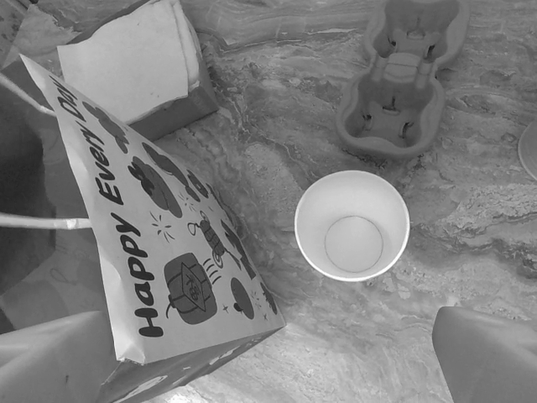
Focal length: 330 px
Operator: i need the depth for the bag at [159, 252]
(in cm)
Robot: 19.2 centimeters.
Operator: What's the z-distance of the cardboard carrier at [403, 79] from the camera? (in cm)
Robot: 36.2 centimeters.
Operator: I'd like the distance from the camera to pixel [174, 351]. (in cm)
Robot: 15.5 centimeters.
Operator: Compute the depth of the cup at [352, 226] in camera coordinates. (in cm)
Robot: 35.6 centimeters.
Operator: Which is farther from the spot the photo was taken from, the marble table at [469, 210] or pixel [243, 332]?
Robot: The marble table at [469, 210].
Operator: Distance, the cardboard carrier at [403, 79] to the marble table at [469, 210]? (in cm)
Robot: 16.1 centimeters.
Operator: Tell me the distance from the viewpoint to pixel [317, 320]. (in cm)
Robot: 36.2 centimeters.
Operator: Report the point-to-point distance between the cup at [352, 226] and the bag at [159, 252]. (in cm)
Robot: 22.6 centimeters.
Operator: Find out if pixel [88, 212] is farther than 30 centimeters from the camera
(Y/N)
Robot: N.
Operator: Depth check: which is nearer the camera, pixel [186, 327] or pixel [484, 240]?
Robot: Pixel [186, 327].
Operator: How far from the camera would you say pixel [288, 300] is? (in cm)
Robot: 37.7 centimeters.
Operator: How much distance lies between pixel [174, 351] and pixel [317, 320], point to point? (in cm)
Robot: 23.7 centimeters.
